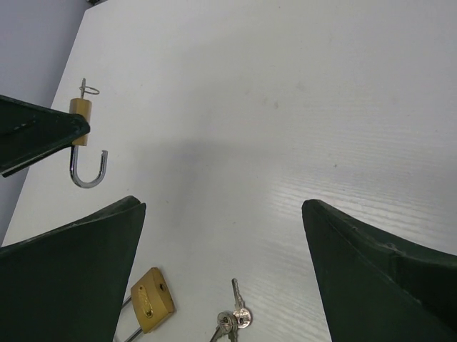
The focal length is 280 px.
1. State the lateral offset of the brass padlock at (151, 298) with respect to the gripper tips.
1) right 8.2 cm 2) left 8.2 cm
2
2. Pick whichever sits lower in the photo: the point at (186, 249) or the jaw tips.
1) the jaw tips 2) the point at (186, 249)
2
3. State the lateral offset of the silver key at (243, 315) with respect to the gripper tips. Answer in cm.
right 1.9 cm
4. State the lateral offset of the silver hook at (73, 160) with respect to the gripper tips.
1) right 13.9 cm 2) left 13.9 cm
2
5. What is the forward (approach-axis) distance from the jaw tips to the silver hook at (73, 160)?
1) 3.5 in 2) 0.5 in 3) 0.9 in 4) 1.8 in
1
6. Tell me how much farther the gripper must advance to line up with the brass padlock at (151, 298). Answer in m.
0.008 m
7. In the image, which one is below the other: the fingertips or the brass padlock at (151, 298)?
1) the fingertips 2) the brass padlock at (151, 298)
2
